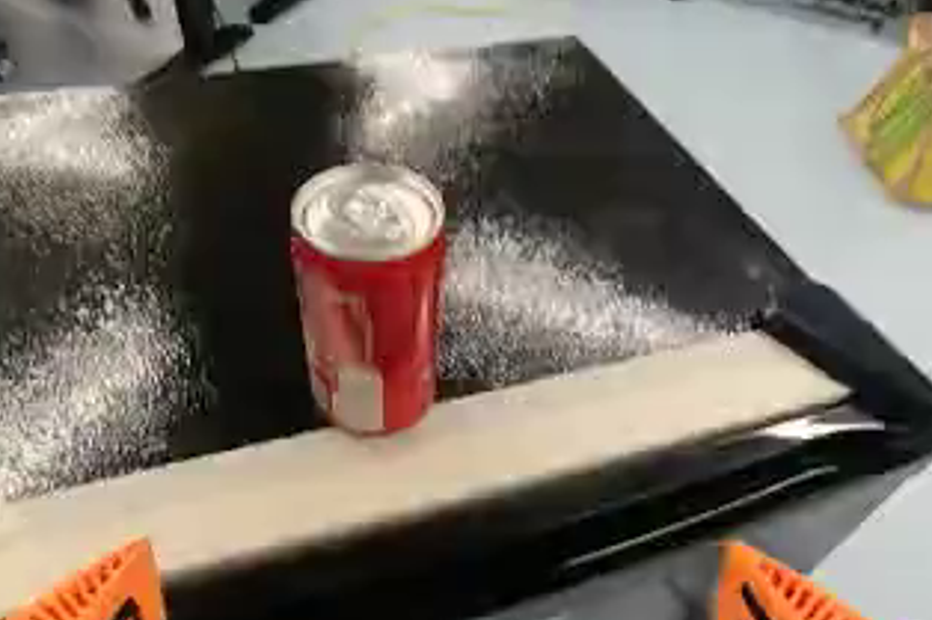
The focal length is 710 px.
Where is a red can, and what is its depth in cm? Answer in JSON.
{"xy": [366, 307], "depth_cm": 26.1}
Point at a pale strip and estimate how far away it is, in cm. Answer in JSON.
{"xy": [577, 431], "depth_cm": 32.6}
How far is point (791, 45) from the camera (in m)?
2.451
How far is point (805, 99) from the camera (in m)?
2.218
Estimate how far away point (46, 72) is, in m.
2.041
